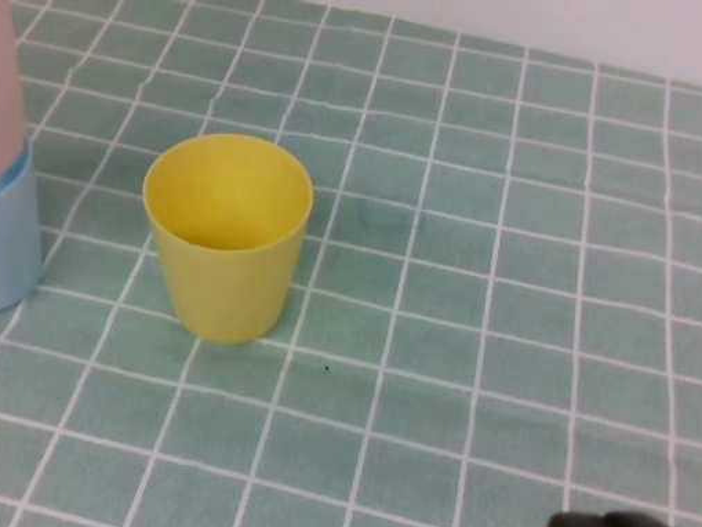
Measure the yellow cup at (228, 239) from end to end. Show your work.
Physical span ≈ 10.5 cm
Edges: (228, 134), (228, 344)
Apparent span = 344 - 134 = 210 px
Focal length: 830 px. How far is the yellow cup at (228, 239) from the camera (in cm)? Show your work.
Depth = focal length × physical span / apparent span = 830 × 10.5 / 210 = 41.5 cm
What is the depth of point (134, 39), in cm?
58.6
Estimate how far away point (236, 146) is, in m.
0.408
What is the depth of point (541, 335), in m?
0.453
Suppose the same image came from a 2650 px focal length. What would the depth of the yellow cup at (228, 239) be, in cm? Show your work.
Depth = focal length × physical span / apparent span = 2650 × 10.5 / 210 = 132.5 cm
